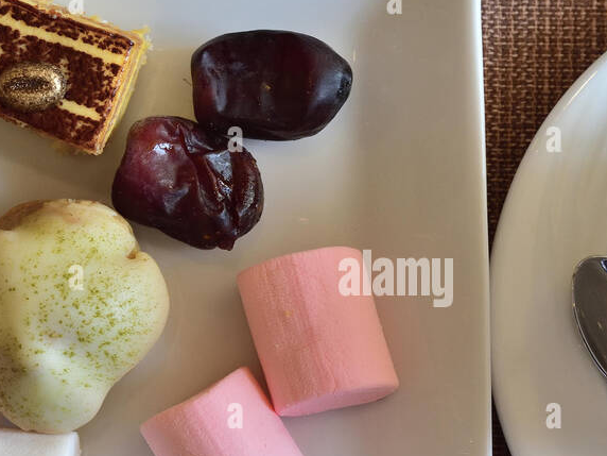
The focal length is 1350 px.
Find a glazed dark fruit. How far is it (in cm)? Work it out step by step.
Position in the image: (270, 84)
Edge pixels: (192, 82), (352, 86)
Size in pixels = √((352 - 192)² + (86 - 82)²) = 160 px
Real size ≈ 3.9 cm
Distance = focal length · real size / size in pixels = 1350 · 3.9 / 160 = 32.9 cm
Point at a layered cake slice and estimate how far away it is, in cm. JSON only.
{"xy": [17, 54], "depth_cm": 33.3}
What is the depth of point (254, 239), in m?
0.338
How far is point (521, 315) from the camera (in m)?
0.325
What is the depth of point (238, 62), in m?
0.328
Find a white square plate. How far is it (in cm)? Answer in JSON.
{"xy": [308, 203], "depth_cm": 34.0}
